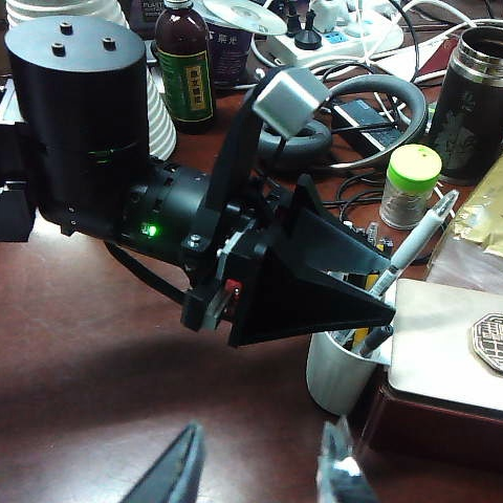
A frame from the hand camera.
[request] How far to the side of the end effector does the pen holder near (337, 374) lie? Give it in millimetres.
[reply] right 29 mm
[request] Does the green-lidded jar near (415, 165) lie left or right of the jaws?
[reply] right
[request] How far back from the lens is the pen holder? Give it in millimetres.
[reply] approx. 323 mm
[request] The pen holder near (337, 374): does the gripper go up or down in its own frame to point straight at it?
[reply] down
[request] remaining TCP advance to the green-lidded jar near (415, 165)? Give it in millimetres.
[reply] approx. 381 mm
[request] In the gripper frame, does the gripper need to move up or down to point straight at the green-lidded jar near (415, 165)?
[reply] down
